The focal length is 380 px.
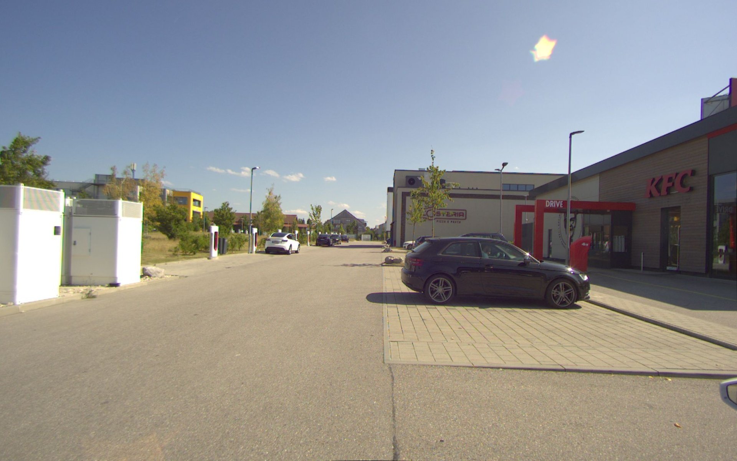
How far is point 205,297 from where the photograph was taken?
8.46 m

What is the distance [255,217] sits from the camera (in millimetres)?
78134

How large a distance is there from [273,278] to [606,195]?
2046 cm

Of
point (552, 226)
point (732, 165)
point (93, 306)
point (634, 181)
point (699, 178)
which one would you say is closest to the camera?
point (93, 306)

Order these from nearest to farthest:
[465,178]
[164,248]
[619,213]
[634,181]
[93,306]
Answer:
[93,306] < [634,181] < [619,213] < [164,248] < [465,178]

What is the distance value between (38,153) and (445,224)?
3624 centimetres

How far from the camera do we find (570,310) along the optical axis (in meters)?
7.63

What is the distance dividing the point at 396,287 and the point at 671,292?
746cm

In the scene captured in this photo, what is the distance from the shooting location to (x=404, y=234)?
44816 millimetres

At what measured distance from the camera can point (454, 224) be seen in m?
44.7

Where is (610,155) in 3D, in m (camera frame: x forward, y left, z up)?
(21.82, -13.84, 4.30)

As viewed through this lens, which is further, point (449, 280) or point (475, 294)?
point (475, 294)

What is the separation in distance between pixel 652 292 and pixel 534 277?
4.91 m

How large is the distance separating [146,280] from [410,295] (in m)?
8.09

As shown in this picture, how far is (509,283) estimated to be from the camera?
8.02 metres

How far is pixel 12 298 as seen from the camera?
290 inches

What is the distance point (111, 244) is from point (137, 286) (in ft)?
4.19

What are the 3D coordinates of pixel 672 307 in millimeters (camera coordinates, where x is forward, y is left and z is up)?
(8257, -6584, -1546)

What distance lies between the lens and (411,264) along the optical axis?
8183 millimetres

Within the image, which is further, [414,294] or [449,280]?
[414,294]

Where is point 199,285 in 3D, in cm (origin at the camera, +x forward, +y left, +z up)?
(1028, 469, -136)

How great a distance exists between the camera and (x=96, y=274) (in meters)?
10.2

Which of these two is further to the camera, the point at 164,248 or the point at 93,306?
the point at 164,248
